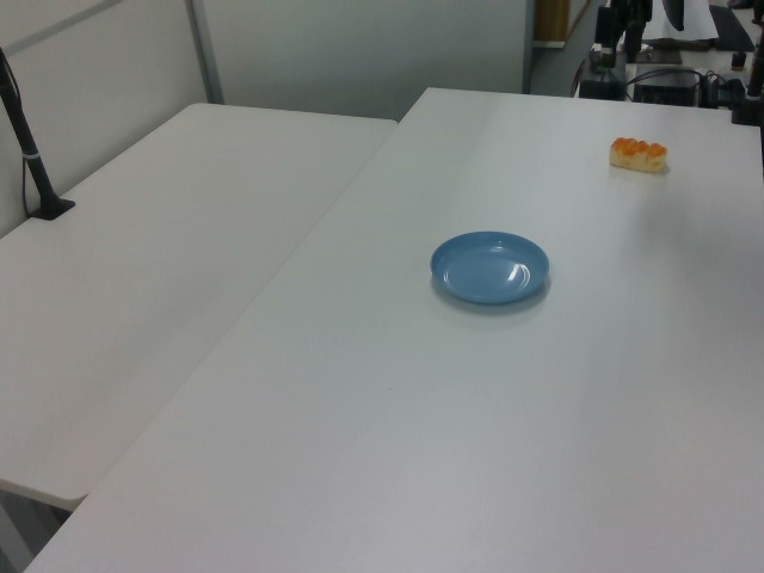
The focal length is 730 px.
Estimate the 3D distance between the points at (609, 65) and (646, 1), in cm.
13.4
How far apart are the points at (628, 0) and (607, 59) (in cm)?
9.4
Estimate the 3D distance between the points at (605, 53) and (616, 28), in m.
0.041
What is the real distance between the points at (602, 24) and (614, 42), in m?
0.038
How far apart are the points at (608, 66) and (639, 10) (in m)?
0.100
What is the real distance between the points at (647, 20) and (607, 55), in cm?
12.1
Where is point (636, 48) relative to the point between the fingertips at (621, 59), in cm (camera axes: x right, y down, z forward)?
3.3, -2.4, 1.7
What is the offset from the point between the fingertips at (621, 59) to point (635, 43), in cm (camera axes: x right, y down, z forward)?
3.0, -3.1, 1.4
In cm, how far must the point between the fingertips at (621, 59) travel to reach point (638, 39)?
4.8
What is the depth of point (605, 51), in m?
1.205
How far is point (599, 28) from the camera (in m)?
1.173
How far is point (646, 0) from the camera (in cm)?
123.0
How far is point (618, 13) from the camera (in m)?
1.173
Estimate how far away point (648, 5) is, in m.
1.234
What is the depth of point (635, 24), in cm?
125.0
